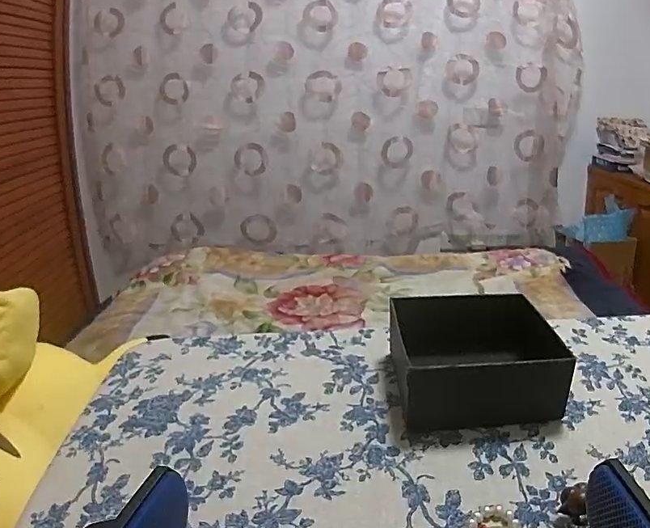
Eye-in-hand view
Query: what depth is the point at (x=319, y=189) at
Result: 2.223 metres.
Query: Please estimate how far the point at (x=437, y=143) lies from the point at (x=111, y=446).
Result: 2.059 metres.
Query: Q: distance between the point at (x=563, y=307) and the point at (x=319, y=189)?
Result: 1.297 metres.
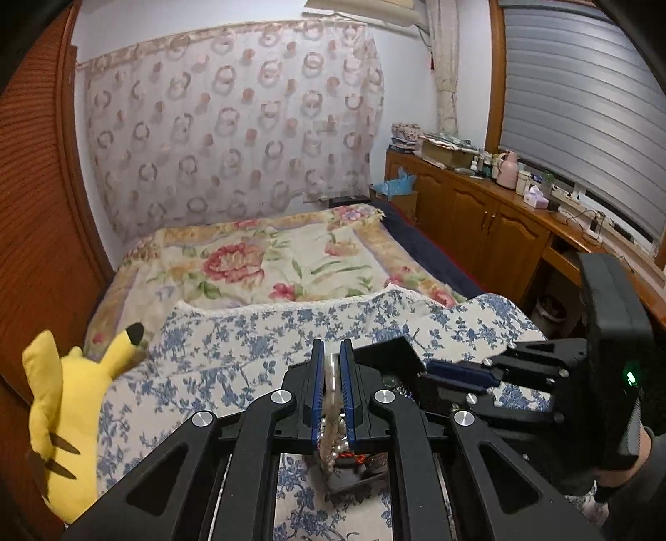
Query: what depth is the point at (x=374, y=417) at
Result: 0.074 metres.
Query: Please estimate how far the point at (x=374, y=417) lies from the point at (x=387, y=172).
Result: 2.299 metres.
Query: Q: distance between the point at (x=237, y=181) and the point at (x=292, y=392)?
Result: 1.934 metres.
